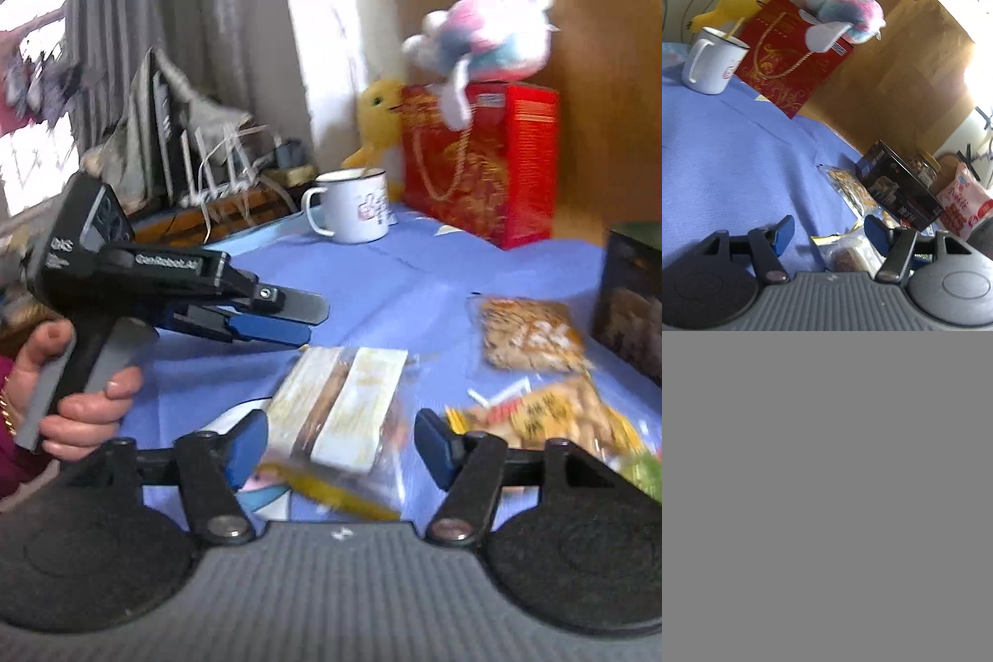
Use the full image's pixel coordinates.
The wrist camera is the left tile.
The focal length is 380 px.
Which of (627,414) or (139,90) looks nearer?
(627,414)

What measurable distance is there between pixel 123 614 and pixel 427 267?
0.365m

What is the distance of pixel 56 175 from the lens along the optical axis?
4.965 feet

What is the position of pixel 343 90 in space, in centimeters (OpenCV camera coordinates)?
(2.3, -52.0, 70.2)

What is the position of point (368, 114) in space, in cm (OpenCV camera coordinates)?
(5.8, -35.1, 53.9)

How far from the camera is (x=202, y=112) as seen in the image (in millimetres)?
734

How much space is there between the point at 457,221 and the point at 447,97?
169 mm

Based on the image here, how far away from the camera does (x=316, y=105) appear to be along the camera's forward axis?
0.700 m

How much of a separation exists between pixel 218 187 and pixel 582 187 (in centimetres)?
71.1

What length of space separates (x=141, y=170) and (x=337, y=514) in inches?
36.31

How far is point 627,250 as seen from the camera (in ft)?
0.637

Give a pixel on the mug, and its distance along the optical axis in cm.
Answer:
(353, 209), 44.6 cm

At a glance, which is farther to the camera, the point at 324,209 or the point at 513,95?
the point at 324,209

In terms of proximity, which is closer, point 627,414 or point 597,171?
point 627,414

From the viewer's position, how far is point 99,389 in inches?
8.00

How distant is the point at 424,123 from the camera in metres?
0.452

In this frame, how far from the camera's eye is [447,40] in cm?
32.3

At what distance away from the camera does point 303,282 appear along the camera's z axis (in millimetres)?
380
